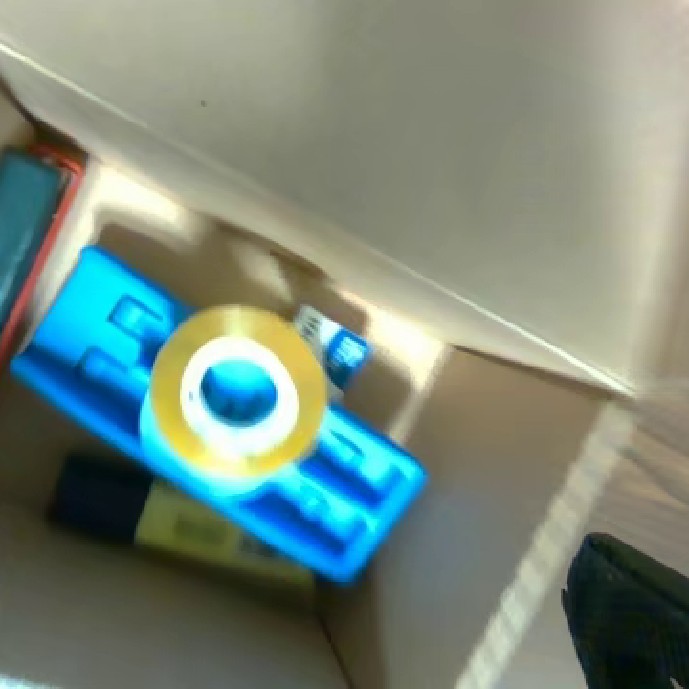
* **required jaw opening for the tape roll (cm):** 5
